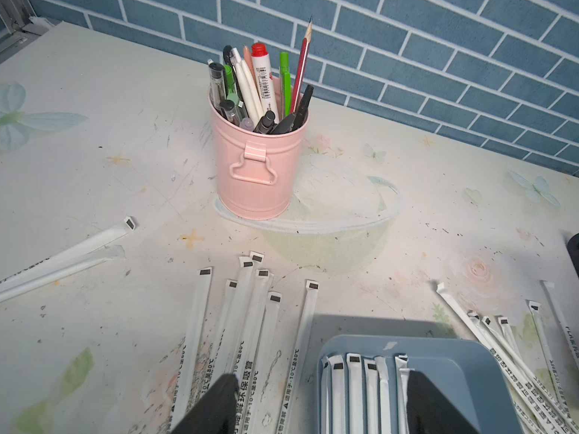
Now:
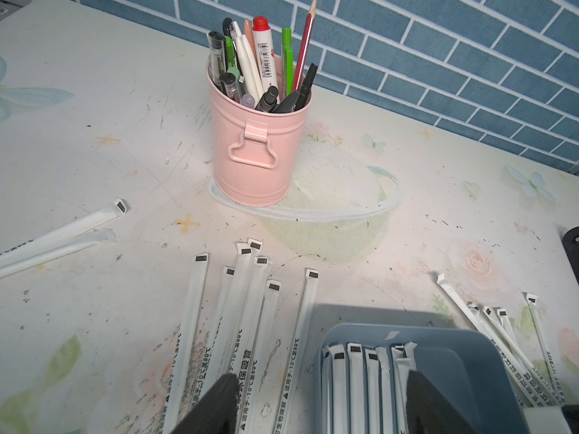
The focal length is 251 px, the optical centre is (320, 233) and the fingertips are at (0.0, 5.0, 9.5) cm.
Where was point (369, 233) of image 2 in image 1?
[369, 243]
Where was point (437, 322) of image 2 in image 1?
[437, 331]
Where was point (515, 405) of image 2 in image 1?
[515, 415]
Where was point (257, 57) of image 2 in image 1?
[256, 80]
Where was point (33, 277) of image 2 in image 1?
[49, 293]
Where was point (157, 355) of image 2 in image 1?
[163, 366]
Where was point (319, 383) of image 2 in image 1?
[319, 393]
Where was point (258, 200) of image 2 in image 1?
[260, 214]
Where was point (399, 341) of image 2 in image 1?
[398, 351]
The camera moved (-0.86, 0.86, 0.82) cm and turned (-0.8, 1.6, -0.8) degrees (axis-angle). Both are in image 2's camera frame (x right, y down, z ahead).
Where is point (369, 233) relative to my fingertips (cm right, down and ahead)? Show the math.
Same point in image 1: (369, 243)
Lens distortion: small
Corrected for the turn = (369, 243) rotated by (0.8, -1.6, 0.8) degrees = (362, 240)
Disparity in x = 362 - 369 = -7 px, too small to triangulate
Depth ≈ 32.7 cm
Right of the camera = (x - centre x) × depth / focal length = (369 - 320) × 32.7 / 251 = 6.4 cm
Down from the camera = (y - centre y) × depth / focal length = (233 - 233) × 32.7 / 251 = 0.0 cm
From the fingertips = (right, down, depth) - fingertips = (6.4, 0.0, 32.7) - (0.0, 5.0, 9.5) = (6.4, -5.0, 23.2) cm
Is that point where the fingertips would close? no
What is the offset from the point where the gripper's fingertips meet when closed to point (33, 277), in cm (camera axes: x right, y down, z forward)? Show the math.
Same point in image 1: (49, 293)
Lens distortion: small, but non-square pixels can throw off triangulation
Depth ≈ 19.8 cm
Right of the camera ≈ -22.8 cm
Down from the camera ≈ 3.2 cm
From the fingertips = (right, down, depth) - fingertips = (-22.8, 3.2, 19.8) - (0.0, 5.0, 9.5) = (-22.8, -1.8, 10.3) cm
Is that point where the fingertips would close? no
